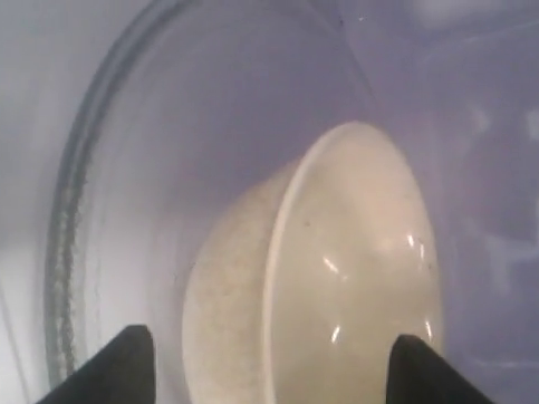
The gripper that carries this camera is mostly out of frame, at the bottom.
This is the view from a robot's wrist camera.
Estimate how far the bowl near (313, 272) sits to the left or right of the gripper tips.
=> 1.1 cm to the right
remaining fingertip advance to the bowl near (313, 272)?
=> roughly 7.5 cm
